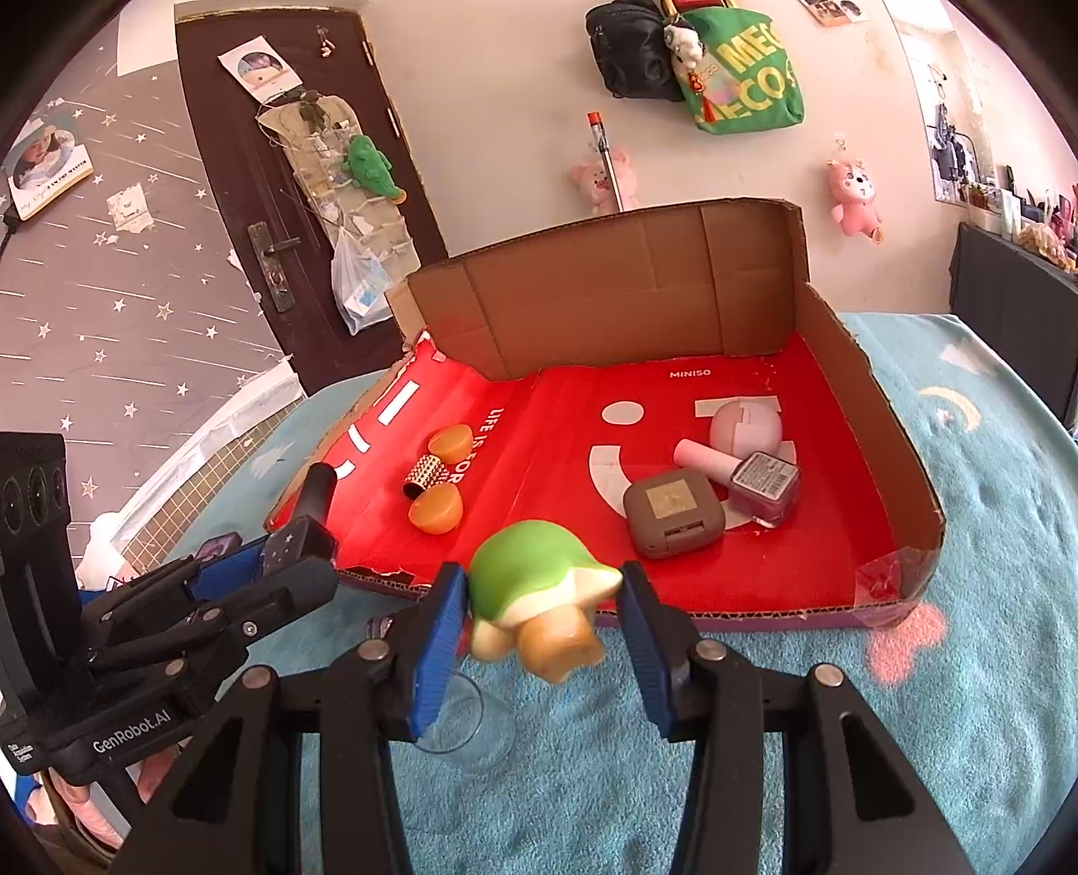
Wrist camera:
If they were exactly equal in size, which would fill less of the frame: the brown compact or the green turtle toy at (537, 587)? the brown compact
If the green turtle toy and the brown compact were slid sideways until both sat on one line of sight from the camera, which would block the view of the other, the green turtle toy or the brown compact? the green turtle toy
